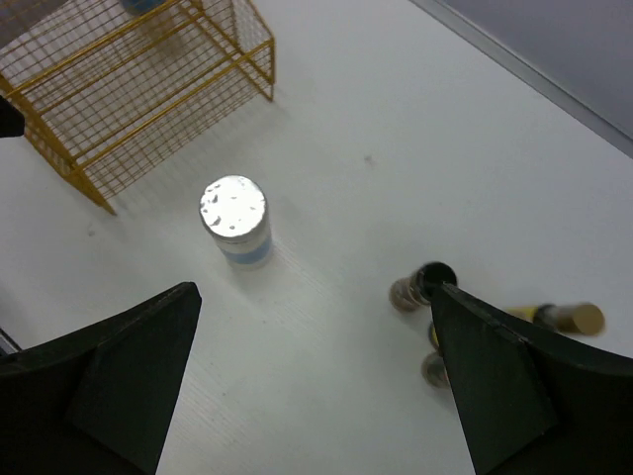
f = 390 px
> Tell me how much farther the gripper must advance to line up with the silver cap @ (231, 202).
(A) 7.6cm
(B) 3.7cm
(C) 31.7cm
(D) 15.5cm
(D) 15.5cm
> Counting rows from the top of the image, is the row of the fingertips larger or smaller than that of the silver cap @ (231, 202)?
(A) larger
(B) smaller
(A) larger
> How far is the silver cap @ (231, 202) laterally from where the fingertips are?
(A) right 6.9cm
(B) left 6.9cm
(B) left 6.9cm
